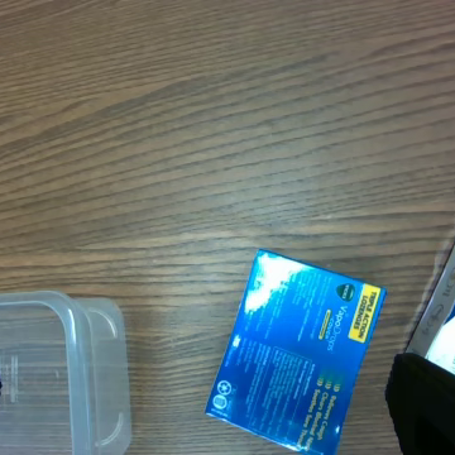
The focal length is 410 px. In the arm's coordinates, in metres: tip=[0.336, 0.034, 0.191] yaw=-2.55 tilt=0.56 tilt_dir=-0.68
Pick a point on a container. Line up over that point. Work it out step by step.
Container: at (52, 335)
Going straight down, the gripper lands at: (236, 308)
Error right in the picture: about -0.145 m
Error up in the picture: about -0.027 m
Picture right, in the arm's axes = (cos(yaw), sin(yaw)) = (cos(-2.55), sin(-2.55)) = (-0.830, -0.558)
Picture up, in the arm's axes = (-sin(yaw), cos(yaw)) = (0.558, -0.830)
Move = error right * picture right + error up * picture up = -0.145 * (-0.830, -0.558) + (-0.027) * (0.558, -0.830) = (0.105, 0.103) m
Goal = tip + move = (0.336, 0.034) + (0.105, 0.103) = (0.441, 0.137) m
Distance to move = sqrt(0.105^2 + 0.103^2) = 0.147 m
Lined up before the move (within 0.02 m)? 0.147 >= 0.02, so no
